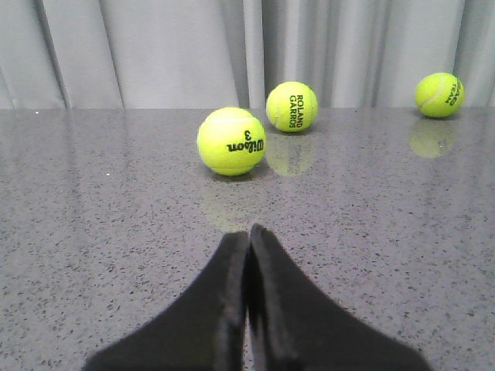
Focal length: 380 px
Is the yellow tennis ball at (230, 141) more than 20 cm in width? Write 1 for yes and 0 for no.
0
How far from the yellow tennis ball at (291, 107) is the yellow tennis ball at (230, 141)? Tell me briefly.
About 16 cm, straight-line.
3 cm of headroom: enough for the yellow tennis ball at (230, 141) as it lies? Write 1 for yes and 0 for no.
0
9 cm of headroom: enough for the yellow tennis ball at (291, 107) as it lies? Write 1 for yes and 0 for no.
1
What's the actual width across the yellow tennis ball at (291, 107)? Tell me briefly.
About 7 cm, judging by the image.
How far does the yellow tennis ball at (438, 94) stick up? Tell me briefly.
It stands 6 cm high.
